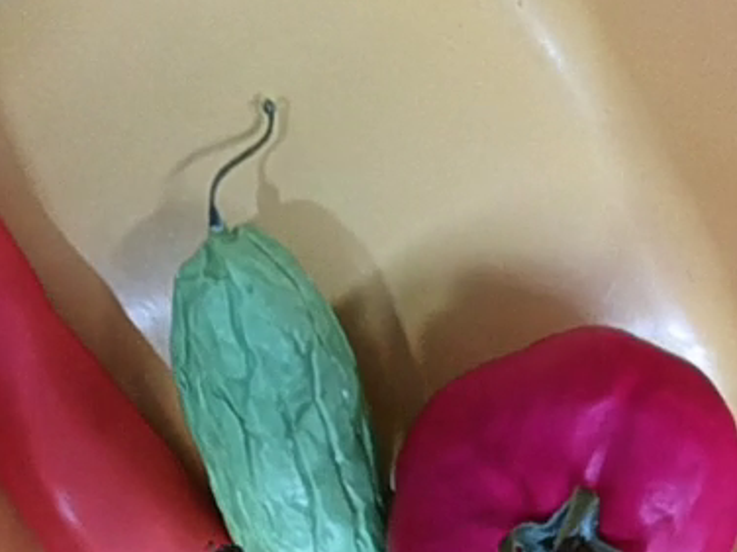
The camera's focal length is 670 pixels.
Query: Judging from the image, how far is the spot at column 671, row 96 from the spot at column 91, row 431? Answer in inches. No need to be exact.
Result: About 6 inches, straight-line.
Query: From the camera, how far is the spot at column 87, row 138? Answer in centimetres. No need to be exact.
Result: 16 centimetres, roughly.
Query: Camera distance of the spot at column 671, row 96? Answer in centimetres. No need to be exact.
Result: 14 centimetres.
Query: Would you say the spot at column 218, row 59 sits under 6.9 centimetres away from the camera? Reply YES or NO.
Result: NO.
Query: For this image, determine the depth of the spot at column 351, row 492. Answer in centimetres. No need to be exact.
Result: 14 centimetres, roughly.
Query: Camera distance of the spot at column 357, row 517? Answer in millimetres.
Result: Estimated at 141 millimetres.
